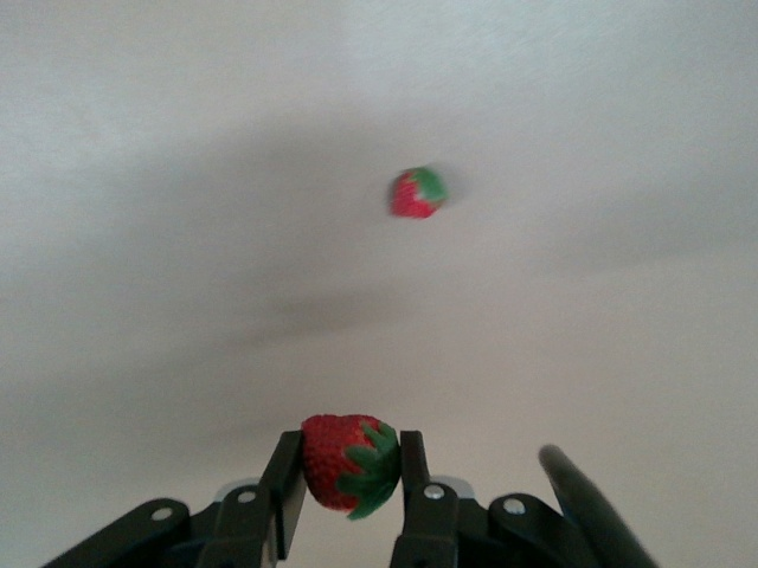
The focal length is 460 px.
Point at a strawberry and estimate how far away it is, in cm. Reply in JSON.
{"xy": [351, 452], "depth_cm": 13.6}
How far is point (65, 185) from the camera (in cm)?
30.3
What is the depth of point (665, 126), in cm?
27.9
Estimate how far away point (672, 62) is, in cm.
26.4
